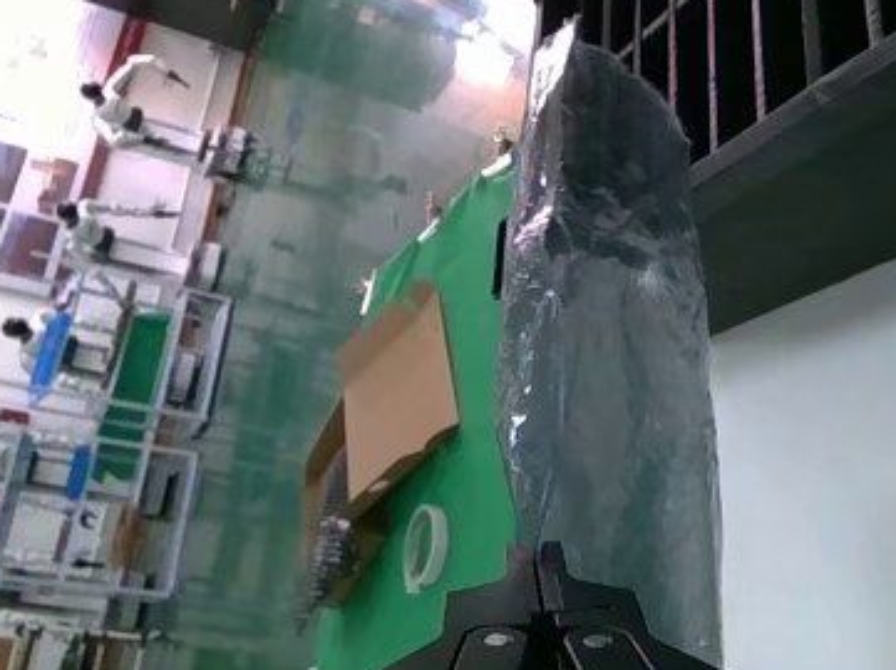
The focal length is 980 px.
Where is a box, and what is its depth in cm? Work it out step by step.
Position in the image: (395, 410)
Opposite edges: (355, 529), (432, 286)
Size in the image = sqrt((432 - 355)^2 + (529 - 286)^2) = 255 px
Real size ≈ 32.1 cm
Depth = focal length * real size / size in the image = 980 * 32.1 / 255 = 123.4 cm
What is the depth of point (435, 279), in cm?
130.2
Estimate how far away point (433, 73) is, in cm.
412.7
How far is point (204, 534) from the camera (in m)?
5.526
